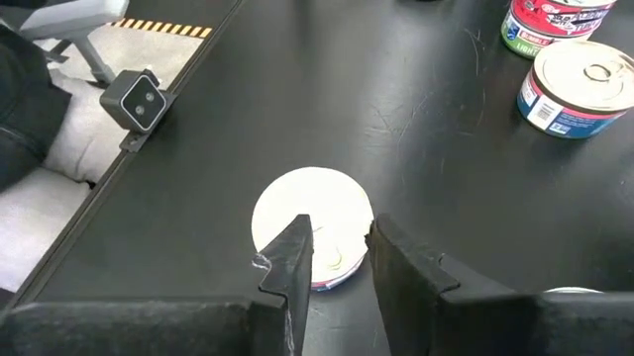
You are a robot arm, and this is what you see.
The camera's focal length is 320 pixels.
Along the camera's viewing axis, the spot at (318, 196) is 226 millimetres out.
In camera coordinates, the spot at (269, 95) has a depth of 356 millimetres.
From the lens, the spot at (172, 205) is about 295 millimetres away.
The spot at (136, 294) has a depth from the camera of 256 millimetres.
